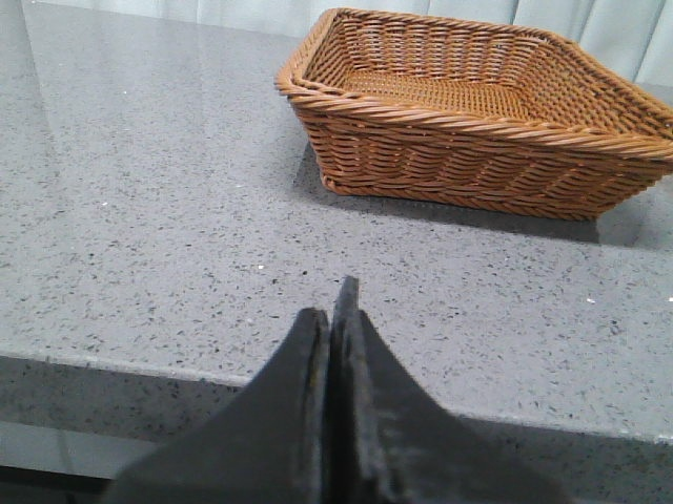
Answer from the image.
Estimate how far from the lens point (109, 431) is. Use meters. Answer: 0.197 meters.
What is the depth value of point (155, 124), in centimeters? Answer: It's about 38.9 centimeters away.
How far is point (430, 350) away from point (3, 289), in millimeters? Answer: About 176 millimeters.
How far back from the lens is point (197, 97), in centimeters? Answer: 45.7 centimeters.
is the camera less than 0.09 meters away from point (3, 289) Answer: No
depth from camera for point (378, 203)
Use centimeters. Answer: Depth: 31.6 centimeters.
